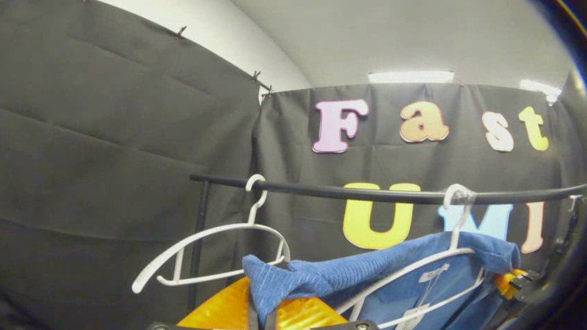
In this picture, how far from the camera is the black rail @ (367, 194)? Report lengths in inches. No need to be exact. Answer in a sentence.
The black rail @ (367, 194) is at a depth of 11 inches.
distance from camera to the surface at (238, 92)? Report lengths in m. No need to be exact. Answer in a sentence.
The distance from the camera to the surface at (238, 92) is 1.18 metres.
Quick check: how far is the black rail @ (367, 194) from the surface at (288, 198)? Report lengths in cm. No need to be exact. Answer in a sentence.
Taking depth into account, the black rail @ (367, 194) and the surface at (288, 198) are 75 centimetres apart.
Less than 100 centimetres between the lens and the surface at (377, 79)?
no
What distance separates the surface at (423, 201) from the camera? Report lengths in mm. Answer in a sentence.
The estimated depth of the surface at (423, 201) from the camera is 257 millimetres.
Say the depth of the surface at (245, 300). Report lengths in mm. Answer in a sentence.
The surface at (245, 300) sits 92 millimetres from the camera.
